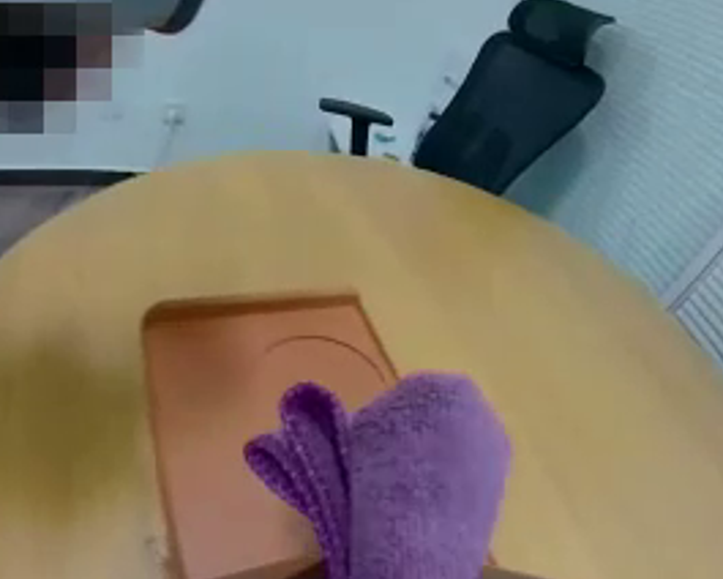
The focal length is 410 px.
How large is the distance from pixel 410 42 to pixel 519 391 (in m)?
1.72

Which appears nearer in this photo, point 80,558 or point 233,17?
point 80,558

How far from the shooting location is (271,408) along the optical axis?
21.7 centimetres

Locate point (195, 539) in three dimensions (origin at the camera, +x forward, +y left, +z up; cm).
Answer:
(15.5, 7.6, -10.7)

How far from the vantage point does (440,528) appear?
0.07m

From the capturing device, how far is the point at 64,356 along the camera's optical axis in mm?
275

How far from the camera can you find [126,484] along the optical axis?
22.2 centimetres

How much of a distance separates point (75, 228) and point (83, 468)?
0.885ft

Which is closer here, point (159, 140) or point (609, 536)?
point (609, 536)

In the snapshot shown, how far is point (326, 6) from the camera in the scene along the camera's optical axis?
153.9 cm

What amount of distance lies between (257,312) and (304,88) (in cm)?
173.7

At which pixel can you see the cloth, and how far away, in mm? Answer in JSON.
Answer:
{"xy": [388, 501], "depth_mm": 75}

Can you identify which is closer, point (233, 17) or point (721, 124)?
point (721, 124)

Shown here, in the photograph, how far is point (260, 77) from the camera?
66.23 inches

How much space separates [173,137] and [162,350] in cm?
184.2

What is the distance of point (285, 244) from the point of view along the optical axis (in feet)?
1.52

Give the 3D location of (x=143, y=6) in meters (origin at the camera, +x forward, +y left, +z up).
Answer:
(0.103, 0.062, 0.082)

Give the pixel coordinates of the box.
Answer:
[255, 424]

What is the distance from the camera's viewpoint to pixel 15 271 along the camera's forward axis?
0.32 meters
